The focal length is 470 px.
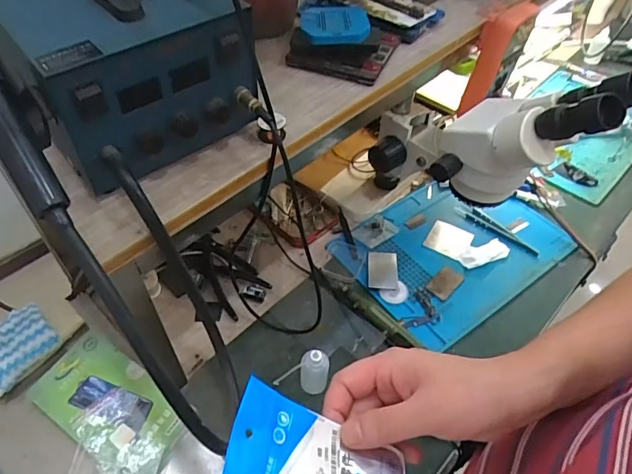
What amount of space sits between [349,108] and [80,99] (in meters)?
0.29

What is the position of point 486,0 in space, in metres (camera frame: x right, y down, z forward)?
(0.243, -0.339, 0.689)

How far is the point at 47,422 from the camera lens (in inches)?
21.78

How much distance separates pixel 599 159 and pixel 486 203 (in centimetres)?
39.7

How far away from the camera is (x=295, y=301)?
706mm

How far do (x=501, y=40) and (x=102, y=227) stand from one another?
0.57 meters

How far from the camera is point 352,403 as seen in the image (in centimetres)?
33.4

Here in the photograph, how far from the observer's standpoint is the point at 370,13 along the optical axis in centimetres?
63.7

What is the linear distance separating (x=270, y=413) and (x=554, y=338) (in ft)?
0.67

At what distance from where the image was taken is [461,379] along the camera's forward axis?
0.31 m

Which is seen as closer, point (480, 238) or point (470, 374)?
point (470, 374)

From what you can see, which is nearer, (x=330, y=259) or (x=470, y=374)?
(x=470, y=374)

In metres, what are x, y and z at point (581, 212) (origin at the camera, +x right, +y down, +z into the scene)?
(0.454, -0.042, 0.841)

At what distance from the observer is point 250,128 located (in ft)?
1.64

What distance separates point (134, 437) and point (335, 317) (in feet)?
1.00

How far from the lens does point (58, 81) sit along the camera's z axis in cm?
33.8

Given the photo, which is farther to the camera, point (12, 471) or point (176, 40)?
point (12, 471)

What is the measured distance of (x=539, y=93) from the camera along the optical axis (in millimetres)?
1057

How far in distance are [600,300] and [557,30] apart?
38.08 inches

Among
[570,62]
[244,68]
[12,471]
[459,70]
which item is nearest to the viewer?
[244,68]

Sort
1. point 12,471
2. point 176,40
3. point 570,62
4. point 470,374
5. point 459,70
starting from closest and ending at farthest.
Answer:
point 470,374 → point 176,40 → point 12,471 → point 459,70 → point 570,62

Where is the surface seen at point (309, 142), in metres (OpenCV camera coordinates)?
(-0.008, -0.103, 0.514)

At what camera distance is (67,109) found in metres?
0.36
